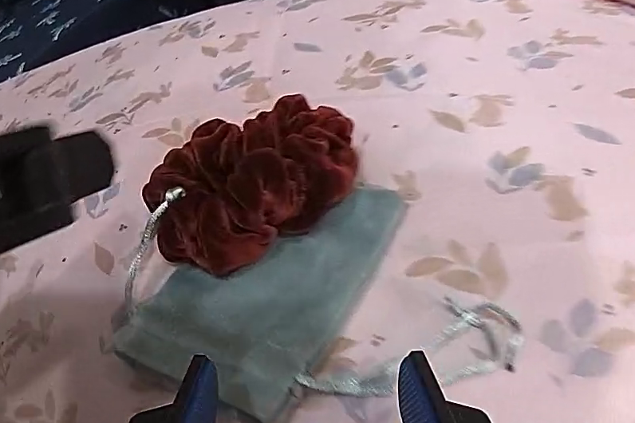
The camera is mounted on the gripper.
The dark red velvet scrunchie is approximately 0.08 m in width.
The distance separating the flat grey-blue drawstring pouch at [272, 300] and the dark red velvet scrunchie at [255, 181] is roughly 0.04 m.
